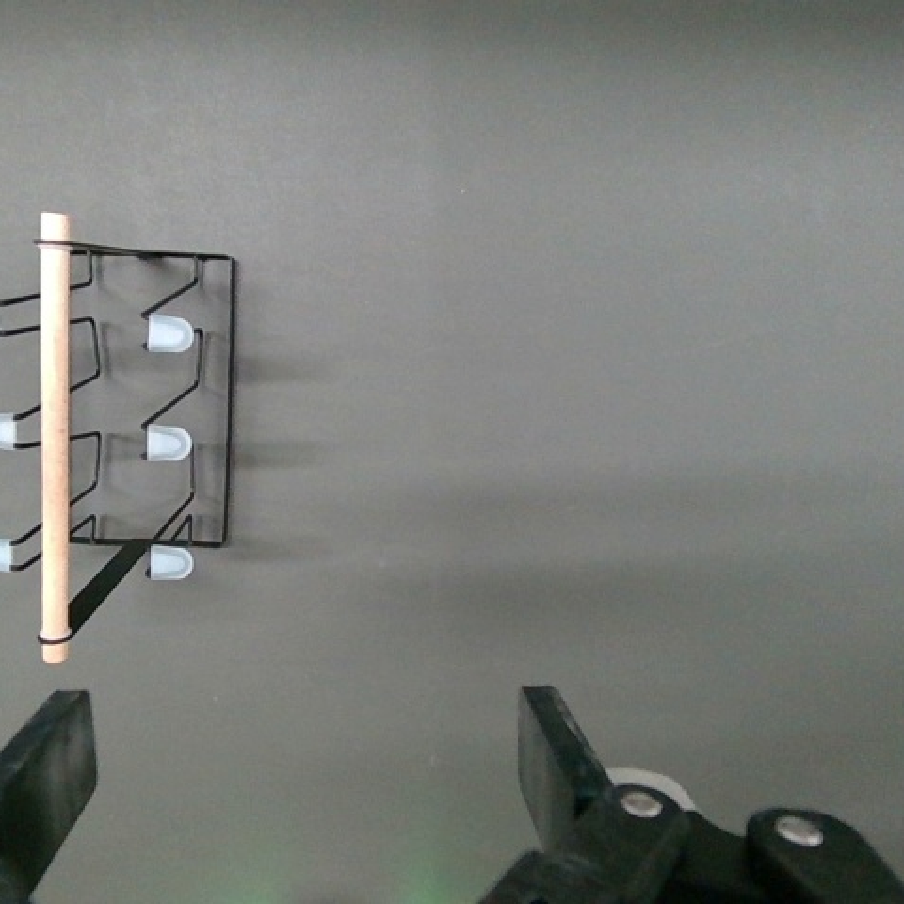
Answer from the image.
I'm teleoperating. How do I nudge the gripper in its own frame to get to the wooden rod? The hand-frame displacement from the fingertips to the wooden rod is 14.4 centimeters to the left, 16.1 centimeters up and 22.3 centimeters forward.
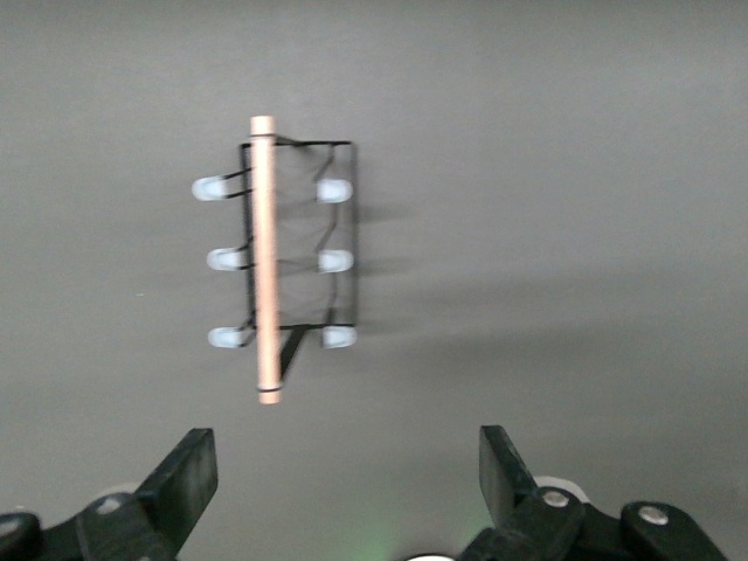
I'm teleoperating. How do I nudge the gripper in its own frame to get to the wooden rod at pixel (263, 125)? The hand-frame displacement from the fingertips to the wooden rod is 8.1 centimeters to the left, 17.2 centimeters up and 21.3 centimeters forward.
